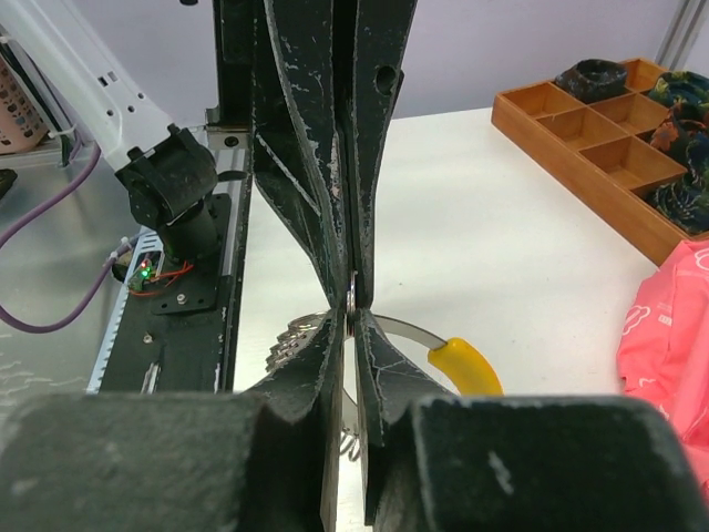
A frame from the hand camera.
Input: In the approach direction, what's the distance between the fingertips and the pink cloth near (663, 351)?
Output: The gripper's remaining advance to be level with the pink cloth is 84 millimetres.
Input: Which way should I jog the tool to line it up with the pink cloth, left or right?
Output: For alignment with the pink cloth, the direction of travel is right.
